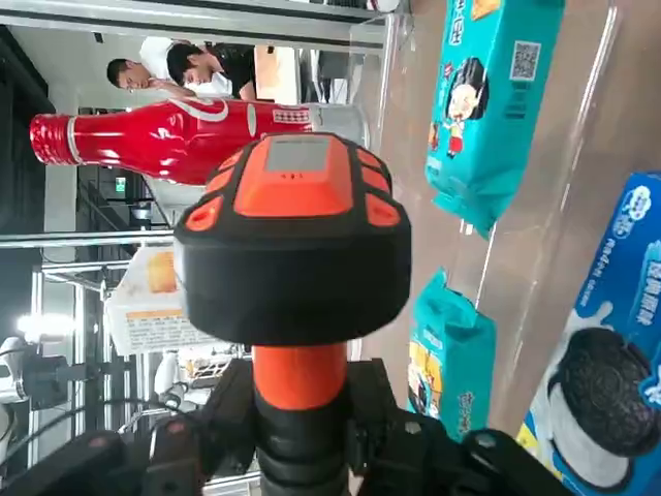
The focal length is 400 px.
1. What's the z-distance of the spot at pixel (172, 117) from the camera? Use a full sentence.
From the look of it, the spot at pixel (172, 117) is 8.7 inches from the camera.
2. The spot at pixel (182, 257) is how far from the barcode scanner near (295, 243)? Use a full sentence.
Taking depth into account, the barcode scanner near (295, 243) and the spot at pixel (182, 257) are 1.0 inches apart.
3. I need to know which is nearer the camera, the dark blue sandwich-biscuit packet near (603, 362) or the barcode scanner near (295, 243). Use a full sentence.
In this photo, of the dark blue sandwich-biscuit packet near (603, 362) and the barcode scanner near (295, 243), the one closer to the camera is the barcode scanner.
